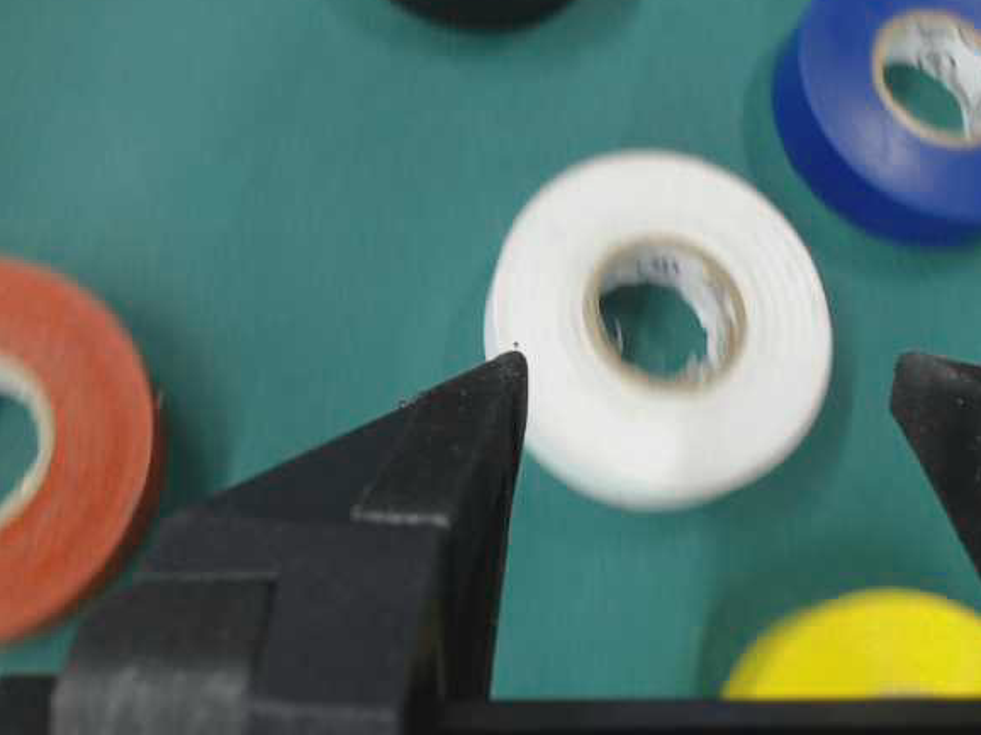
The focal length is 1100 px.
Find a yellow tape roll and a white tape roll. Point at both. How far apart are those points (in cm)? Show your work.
Yellow tape roll: at (888, 642), depth: about 22.3 cm
White tape roll: at (642, 442), depth: about 23.0 cm
Difference across the image: about 6.3 cm
Depth difference = 23.0 - 22.3 = 0.7 cm
Total distance = sqrt(difference across the image^2 + depth difference^2) = sqrt(6.3^2 + 0.7^2) = 6.3 cm
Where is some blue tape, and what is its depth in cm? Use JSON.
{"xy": [910, 187], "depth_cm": 25.9}
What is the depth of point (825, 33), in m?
0.27
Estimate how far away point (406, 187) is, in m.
0.26
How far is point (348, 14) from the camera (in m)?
0.28
